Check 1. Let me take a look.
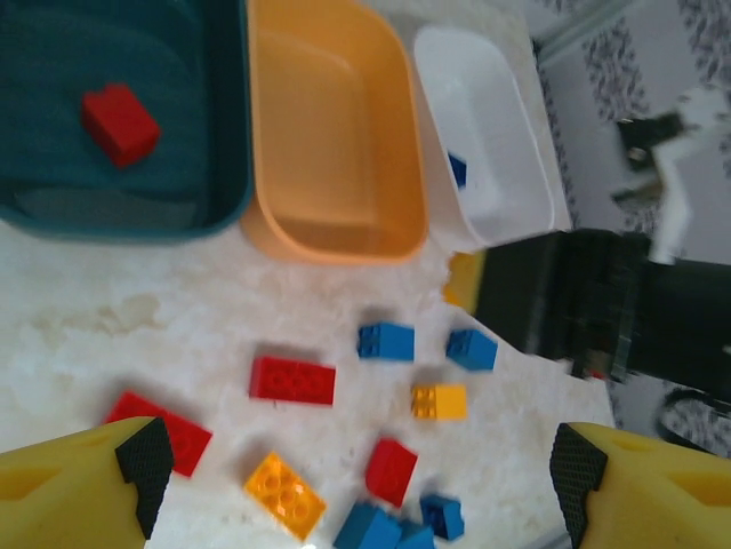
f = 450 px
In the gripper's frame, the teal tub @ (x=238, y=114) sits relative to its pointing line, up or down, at 3.5cm up.
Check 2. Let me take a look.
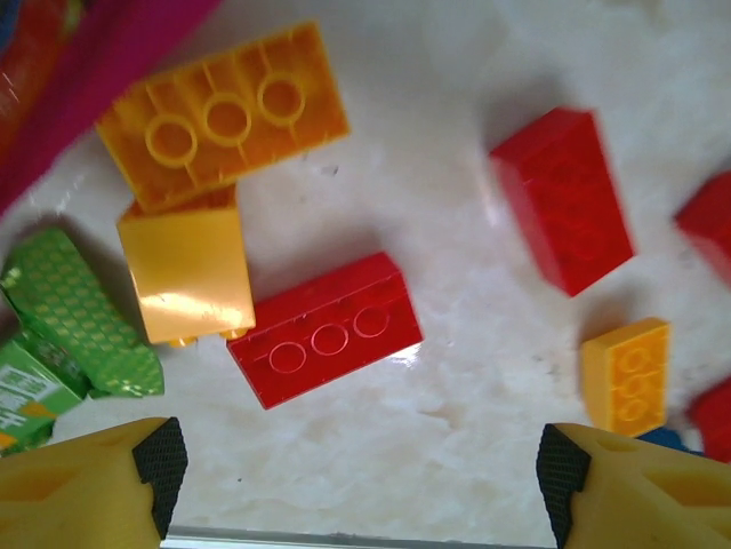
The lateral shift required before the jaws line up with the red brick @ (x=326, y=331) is 1.2cm left.
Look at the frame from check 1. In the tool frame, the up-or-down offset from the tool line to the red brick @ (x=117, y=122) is 3.4cm up.
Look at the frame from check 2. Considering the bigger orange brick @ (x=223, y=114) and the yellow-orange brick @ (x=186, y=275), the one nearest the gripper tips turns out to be the yellow-orange brick.
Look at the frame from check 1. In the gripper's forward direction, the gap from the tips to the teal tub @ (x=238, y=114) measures 27.7cm.
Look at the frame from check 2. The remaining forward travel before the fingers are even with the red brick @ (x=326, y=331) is 6.4cm.
